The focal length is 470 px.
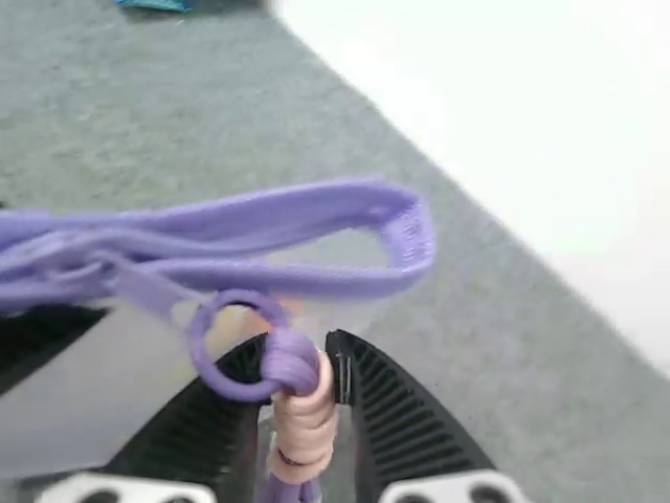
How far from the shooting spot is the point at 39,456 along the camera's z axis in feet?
0.80

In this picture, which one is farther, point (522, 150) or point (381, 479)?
point (522, 150)

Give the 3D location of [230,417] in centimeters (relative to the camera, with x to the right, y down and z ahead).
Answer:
(-2.3, 3.3, 9.5)

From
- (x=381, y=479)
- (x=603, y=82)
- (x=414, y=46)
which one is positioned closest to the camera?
(x=381, y=479)

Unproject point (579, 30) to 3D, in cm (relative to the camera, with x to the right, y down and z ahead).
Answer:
(17.3, -16.3, 34.8)

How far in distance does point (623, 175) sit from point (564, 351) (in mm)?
149

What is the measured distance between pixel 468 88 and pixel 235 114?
20.9cm

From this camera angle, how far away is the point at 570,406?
0.37 metres

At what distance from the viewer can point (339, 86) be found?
0.49m

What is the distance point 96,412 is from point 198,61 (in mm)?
320

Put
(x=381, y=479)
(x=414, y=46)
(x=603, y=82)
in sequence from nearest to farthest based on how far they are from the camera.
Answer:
(x=381, y=479) → (x=603, y=82) → (x=414, y=46)

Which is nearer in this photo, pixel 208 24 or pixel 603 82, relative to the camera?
pixel 603 82

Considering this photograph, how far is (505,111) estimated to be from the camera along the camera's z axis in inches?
16.26

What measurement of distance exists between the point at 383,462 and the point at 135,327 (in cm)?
24.7

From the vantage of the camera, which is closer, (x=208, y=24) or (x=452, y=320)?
(x=452, y=320)

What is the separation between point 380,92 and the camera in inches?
18.97

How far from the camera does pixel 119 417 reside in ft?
0.84

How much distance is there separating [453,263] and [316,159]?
0.494ft

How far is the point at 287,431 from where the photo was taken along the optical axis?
4.42 inches

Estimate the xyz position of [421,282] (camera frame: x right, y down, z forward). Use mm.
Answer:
(63, 25, 383)

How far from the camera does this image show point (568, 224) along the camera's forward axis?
0.43 m

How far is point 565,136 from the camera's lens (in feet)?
1.28

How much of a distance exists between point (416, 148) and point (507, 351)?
0.708ft
